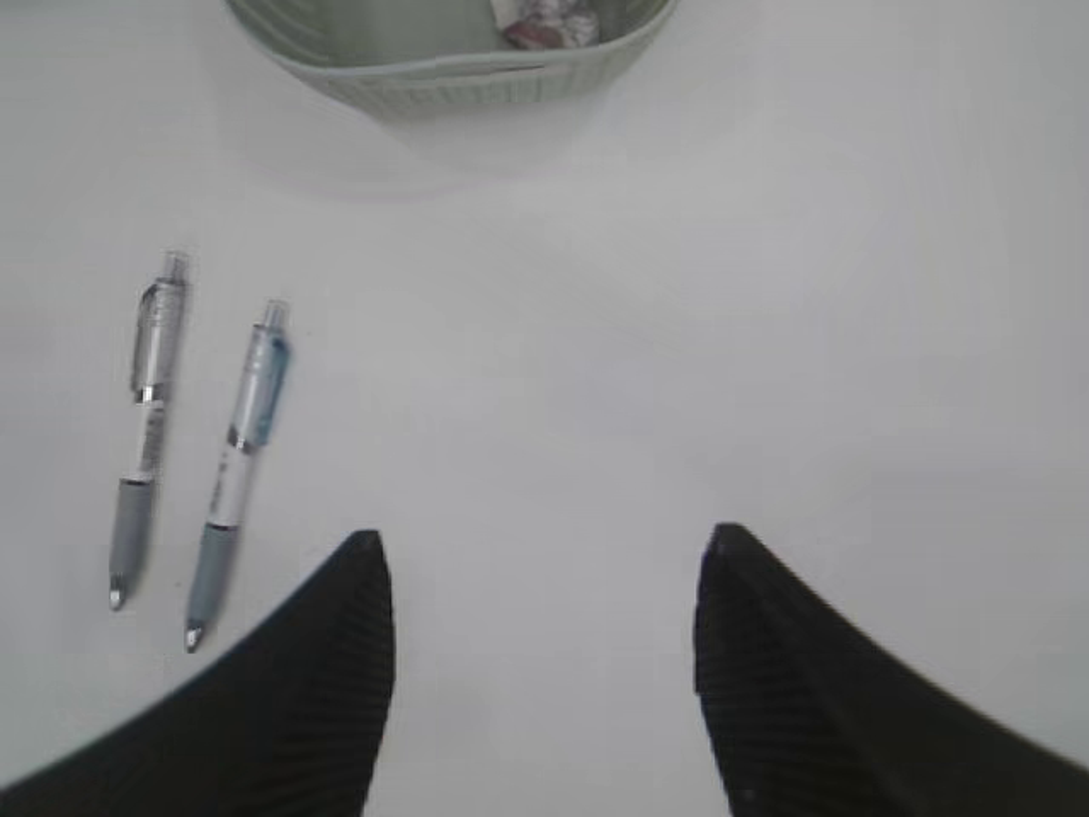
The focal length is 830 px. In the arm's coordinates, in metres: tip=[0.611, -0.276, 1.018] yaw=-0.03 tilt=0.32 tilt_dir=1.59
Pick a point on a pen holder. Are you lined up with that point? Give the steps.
Pen holder: at (364, 34)
Spot straight below the gripper: (539, 379)
Offset right in the image: about -0.071 m
Offset up in the image: about 0.141 m
Image right, in the arm's axes = (cos(yaw), sin(yaw)) = (cos(-0.03), sin(-0.03)) = (1.000, -0.030)
Image up, in the arm's axes = (-sin(yaw), cos(yaw)) = (0.030, 1.000)
Move = offset right * image right + offset up * image up = -0.071 * (1.000, -0.030) + 0.141 * (0.030, 1.000) = (-0.067, 0.143) m
New position = tip + move = (0.611, -0.276) + (-0.067, 0.143) = (0.544, -0.133) m
Length of the move = sqrt((-0.067)^2 + 0.143^2) = 0.158 m
Lined up (within 0.02 m)? 0.158 >= 0.02, so no
